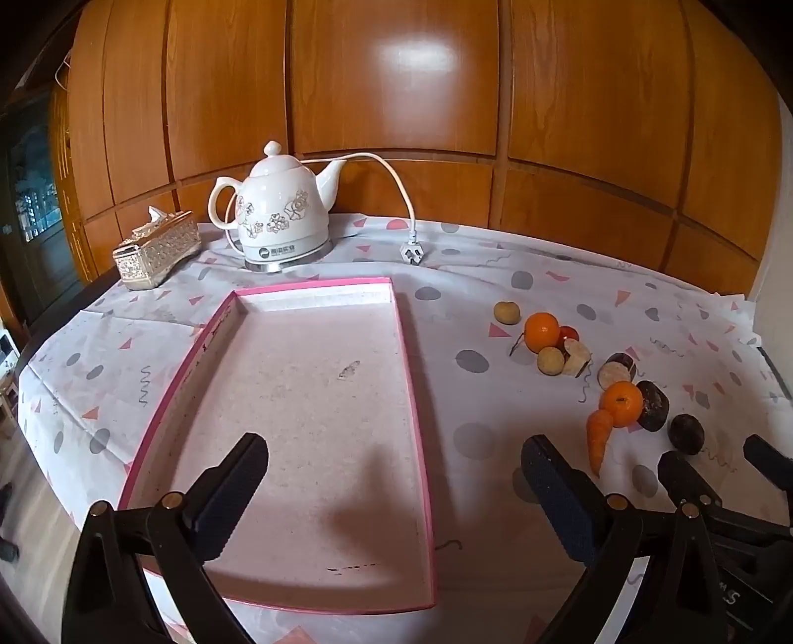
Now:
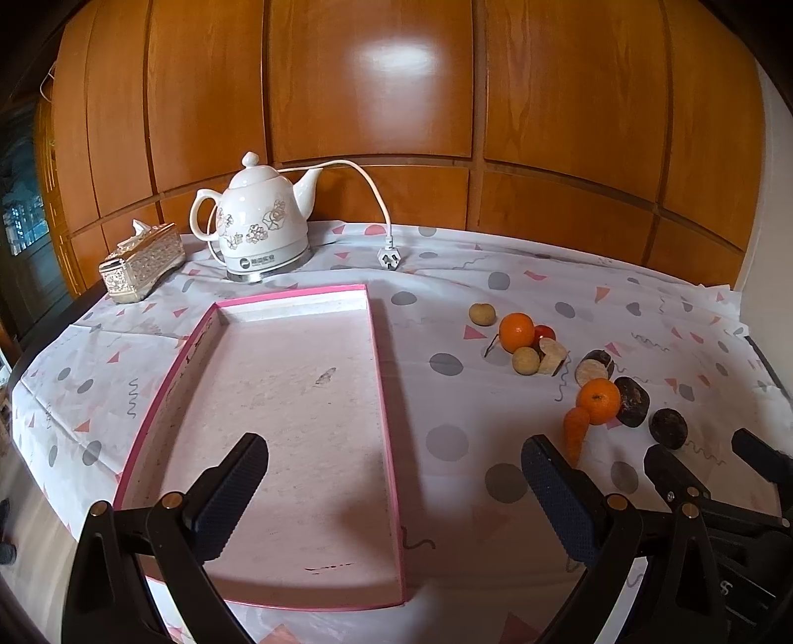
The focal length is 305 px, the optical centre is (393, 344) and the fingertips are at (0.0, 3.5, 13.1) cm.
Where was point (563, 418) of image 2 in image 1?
[586, 420]
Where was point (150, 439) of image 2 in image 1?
[163, 429]
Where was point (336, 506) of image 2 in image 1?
[358, 504]
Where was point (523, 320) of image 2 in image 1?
[548, 320]
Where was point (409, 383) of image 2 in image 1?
[435, 379]
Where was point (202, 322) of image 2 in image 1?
[220, 310]
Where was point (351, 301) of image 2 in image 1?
[375, 294]
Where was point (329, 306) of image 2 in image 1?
[353, 299]
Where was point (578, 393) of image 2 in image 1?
[601, 395]
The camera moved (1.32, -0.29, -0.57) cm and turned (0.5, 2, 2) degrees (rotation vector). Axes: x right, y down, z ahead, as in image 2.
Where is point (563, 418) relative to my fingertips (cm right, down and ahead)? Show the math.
In image 1: (586, 420)
Lens distortion: too large to triangulate
Depth ≈ 22.1 cm
Right of the camera ≈ 14.2 cm
Down from the camera ≈ 6.1 cm
Offset = (right, down, depth) - fingertips = (14.2, 6.1, 22.1) - (0.0, 3.5, 13.1) = (14.2, 2.6, 9.0) cm
Is that point where the fingertips would close? no
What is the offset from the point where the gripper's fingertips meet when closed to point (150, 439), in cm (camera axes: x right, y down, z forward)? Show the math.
In image 1: (163, 429)
Lens distortion: too large to triangulate
Depth ≈ 17.3 cm
Right of the camera ≈ -18.9 cm
Down from the camera ≈ 7.3 cm
Offset = (right, down, depth) - fingertips = (-18.9, 7.3, 17.3) - (0.0, 3.5, 13.1) = (-18.9, 3.8, 4.2) cm
Is that point where the fingertips would close? no
